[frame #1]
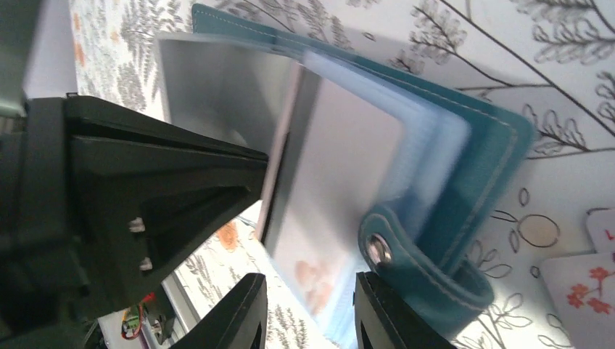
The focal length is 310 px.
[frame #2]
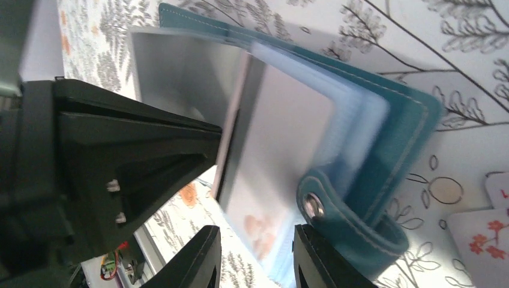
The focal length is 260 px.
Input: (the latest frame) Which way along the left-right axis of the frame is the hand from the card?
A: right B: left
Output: B
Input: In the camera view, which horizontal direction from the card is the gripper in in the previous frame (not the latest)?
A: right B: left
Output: B
